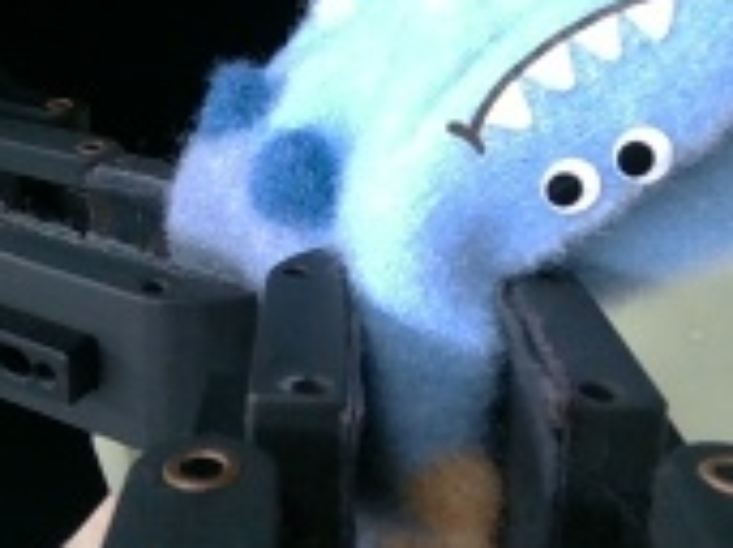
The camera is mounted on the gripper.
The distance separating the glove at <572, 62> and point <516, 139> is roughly 0.01 meters.
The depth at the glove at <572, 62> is 0.09 meters.
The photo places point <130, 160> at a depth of 0.15 meters.
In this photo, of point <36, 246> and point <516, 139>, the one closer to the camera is point <516, 139>.
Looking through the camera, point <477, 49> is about 0.09 meters away.
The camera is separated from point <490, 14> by 0.09 meters.
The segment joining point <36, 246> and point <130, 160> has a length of 0.04 meters.
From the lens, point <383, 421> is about 0.09 meters away.
